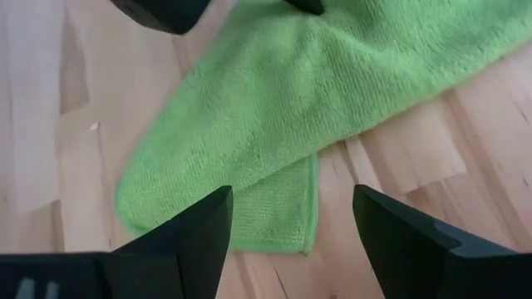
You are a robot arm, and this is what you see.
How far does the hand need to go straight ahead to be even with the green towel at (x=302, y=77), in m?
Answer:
0.080
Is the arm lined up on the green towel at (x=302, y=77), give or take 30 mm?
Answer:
no
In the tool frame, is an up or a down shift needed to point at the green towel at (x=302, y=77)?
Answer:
up
